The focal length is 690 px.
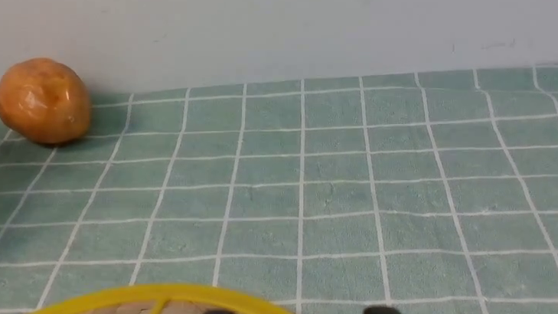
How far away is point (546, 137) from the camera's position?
481 millimetres

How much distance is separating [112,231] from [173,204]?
4.3 cm

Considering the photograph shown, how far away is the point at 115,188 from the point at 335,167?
0.495 feet

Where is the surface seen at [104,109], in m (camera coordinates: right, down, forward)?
(-0.145, -0.040, 0.578)

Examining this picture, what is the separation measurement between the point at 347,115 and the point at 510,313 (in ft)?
0.76

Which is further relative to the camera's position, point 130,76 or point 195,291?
point 130,76

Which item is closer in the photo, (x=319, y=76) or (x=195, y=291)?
(x=195, y=291)

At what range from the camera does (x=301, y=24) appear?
1.824 ft

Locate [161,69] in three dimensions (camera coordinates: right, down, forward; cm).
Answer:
(-9.8, -7.3, 58.2)

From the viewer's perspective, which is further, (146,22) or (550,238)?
(146,22)

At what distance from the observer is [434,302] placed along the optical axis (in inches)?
13.73

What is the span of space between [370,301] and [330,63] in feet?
0.87

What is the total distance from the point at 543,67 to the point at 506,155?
142 mm

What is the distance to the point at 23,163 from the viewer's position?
0.51 m

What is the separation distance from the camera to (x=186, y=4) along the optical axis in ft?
1.80

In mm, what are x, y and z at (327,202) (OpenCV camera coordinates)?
(31, 29, 438)

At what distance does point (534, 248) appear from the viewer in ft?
1.24

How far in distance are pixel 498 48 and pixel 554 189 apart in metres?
0.17

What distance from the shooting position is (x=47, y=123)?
0.51 metres

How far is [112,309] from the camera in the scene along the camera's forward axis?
1.135 feet

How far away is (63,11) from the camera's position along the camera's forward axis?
55.6 cm
